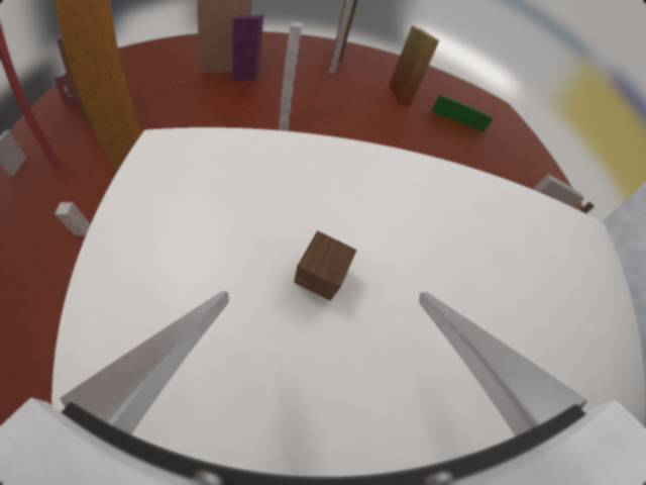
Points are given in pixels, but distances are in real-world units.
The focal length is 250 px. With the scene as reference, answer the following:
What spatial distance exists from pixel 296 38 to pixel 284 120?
538mm

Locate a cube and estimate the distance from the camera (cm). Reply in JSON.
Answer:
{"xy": [324, 266], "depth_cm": 17.6}

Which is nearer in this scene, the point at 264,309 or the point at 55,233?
the point at 264,309

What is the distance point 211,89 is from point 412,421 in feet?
8.100

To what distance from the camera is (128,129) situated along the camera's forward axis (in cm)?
97.0

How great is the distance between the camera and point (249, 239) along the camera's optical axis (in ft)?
0.700

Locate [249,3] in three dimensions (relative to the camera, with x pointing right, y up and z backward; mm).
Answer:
(-637, 2077, -1393)

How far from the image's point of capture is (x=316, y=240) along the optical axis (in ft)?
0.608

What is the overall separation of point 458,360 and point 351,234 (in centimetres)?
15.9

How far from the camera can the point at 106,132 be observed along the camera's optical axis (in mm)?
942

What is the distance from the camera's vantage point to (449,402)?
0.168 meters

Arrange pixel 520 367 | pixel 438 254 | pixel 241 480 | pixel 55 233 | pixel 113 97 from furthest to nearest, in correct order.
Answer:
pixel 55 233, pixel 113 97, pixel 438 254, pixel 520 367, pixel 241 480

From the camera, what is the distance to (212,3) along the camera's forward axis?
1.321 metres

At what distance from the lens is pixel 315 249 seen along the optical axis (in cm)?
18.2

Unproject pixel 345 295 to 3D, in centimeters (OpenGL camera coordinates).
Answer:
(1.9, -4.4, -20.4)

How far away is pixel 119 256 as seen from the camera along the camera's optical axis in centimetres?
17.8

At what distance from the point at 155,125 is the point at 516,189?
210.7cm

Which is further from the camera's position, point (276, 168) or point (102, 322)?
point (276, 168)
